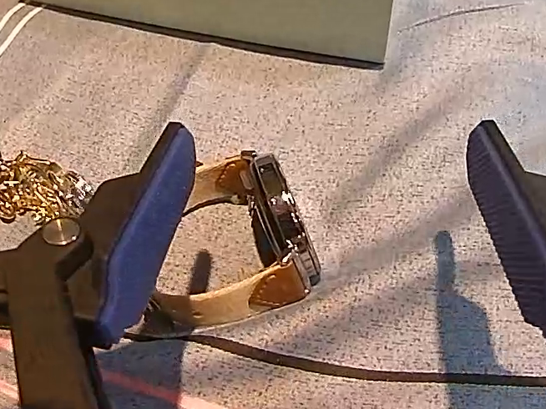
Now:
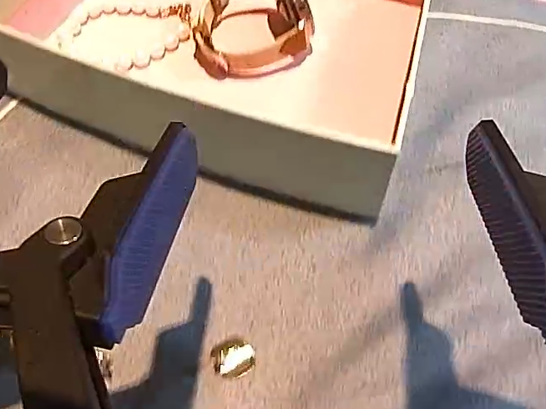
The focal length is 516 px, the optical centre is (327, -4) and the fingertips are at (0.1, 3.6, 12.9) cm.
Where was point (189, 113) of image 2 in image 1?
out of view
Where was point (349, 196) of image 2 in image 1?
[356, 41]
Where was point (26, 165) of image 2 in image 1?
[56, 49]
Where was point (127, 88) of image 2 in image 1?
out of view
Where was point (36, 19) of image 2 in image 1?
out of view
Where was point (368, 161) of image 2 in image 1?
out of view
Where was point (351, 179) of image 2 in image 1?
[357, 17]
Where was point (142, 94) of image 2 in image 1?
out of view
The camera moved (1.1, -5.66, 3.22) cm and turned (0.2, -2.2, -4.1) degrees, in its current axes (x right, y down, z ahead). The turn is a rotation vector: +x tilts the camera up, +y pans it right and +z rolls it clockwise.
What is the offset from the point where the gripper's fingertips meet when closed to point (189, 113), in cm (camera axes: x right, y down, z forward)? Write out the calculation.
In image 1: out of view, so can't triangulate
Depth ~ 18.1 cm
Right of the camera ~ -5.1 cm
Down from the camera ~ 4.3 cm
From the fingertips = (right, down, depth) - fingertips = (-5.1, 4.3, 18.1) - (0.1, 3.6, 12.9) = (-5.2, 0.7, 5.2) cm
Is that point where the fingertips would close? no
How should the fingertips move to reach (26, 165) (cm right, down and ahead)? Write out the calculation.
In image 1: (56, 49)
Lens distortion: too large to triangulate
Depth ~ 19.1 cm
Right of the camera ~ -13.3 cm
Down from the camera ~ 7.5 cm
From the fingertips = (right, down, depth) - fingertips = (-13.3, 7.5, 19.1) - (0.1, 3.6, 12.9) = (-13.4, 3.9, 6.2) cm
Is that point where the fingertips would close? no
